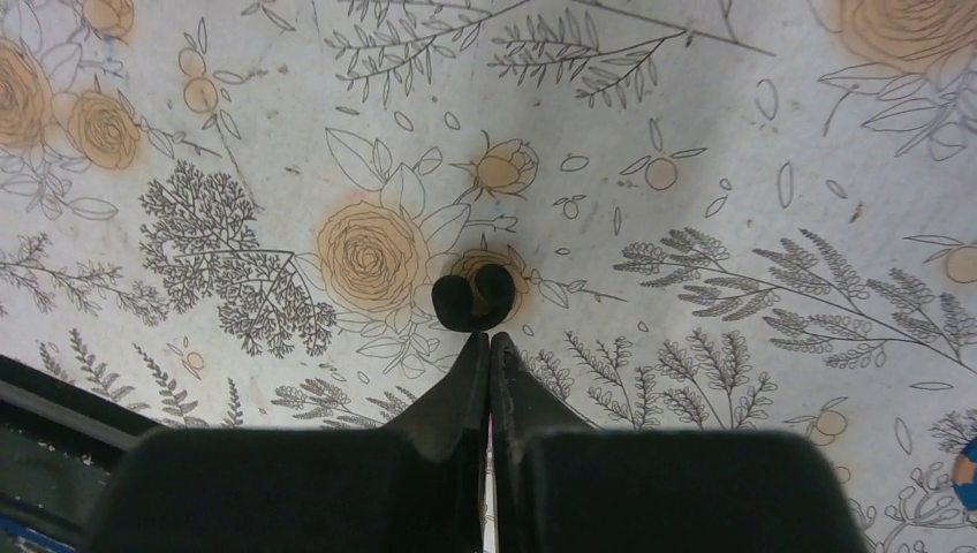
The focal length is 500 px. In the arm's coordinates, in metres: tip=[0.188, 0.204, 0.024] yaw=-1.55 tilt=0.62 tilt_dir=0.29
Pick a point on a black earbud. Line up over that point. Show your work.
Black earbud: pixel (453, 294)
Spot straight below the gripper: (500, 324)
Gap right in the image ≈ -0.015 m
Gap up in the image ≈ 0.010 m
Image right, in the arm's axes = (cos(yaw), sin(yaw)) = (cos(-1.55), sin(-1.55)) = (0.021, -1.000)
Image up, in the arm's axes = (-sin(yaw), cos(yaw)) = (1.000, 0.021)
Move = gap right × image right + gap up × image up = -0.015 × (0.021, -1.000) + 0.010 × (1.000, 0.021) = (0.010, 0.015) m
New position = tip + move = (0.188, 0.204) + (0.010, 0.015) = (0.198, 0.219) m
Distance to move = √(0.010² + 0.015²) = 0.018 m
Lined up before moving (within 0.02 m)? 0.018 < 0.02, so yes
